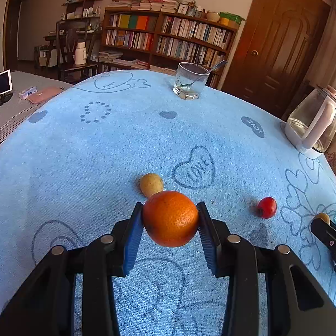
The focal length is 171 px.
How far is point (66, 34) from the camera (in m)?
1.268
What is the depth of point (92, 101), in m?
0.279
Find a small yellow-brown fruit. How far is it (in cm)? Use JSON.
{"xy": [151, 184], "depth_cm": 17.6}
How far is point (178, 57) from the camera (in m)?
1.634
